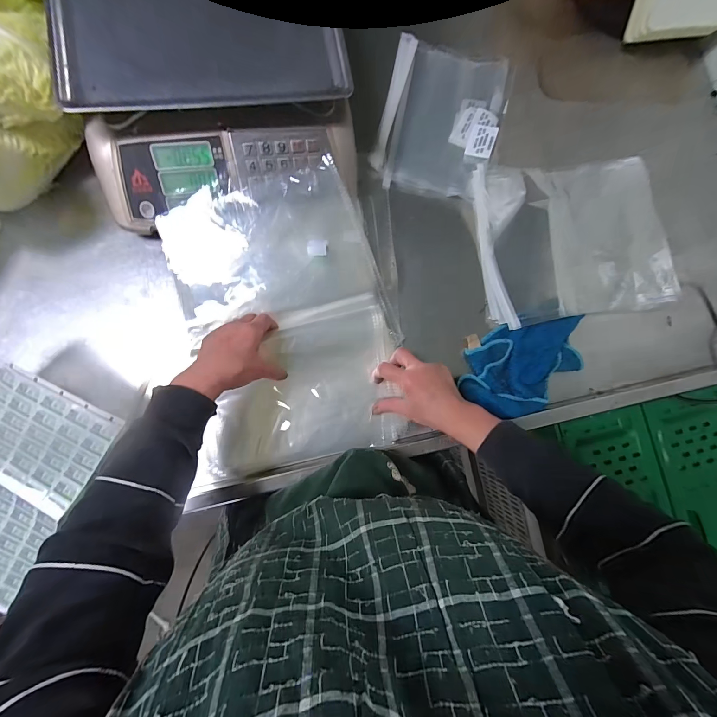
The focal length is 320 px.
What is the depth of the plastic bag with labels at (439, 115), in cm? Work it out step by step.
Edge pixels: (457, 54), (421, 194)
Actual size ~ 23.9 cm
Size in pixels = sqrt((457 - 421)**2 + (194 - 54)**2) = 145 px
Distance from the camera = focal length * actual size / size in pixels = 320 * 23.9 / 145 = 52.7 cm
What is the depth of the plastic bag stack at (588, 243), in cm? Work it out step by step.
Edge pixels: (476, 249), (661, 223)
Actual size ~ 31.2 cm
Size in pixels = sqrt((661 - 476)**2 + (249 - 223)**2) = 187 px
Distance from the camera = focal length * actual size / size in pixels = 320 * 31.2 / 187 = 53.4 cm
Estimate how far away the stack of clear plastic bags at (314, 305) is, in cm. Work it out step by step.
Edge pixels: (257, 184), (318, 458)
Actual size ~ 39.1 cm
Size in pixels = sqrt((318 - 257)**2 + (458 - 184)**2) = 281 px
Distance from the camera = focal length * actual size / size in pixels = 320 * 39.1 / 281 = 44.5 cm
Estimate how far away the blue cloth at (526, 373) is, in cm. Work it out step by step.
Edge pixels: (465, 362), (582, 362)
Actual size ~ 18.1 cm
Size in pixels = 582 - 465 = 117 px
Distance from the camera = focal length * actual size / size in pixels = 320 * 18.1 / 117 = 49.5 cm
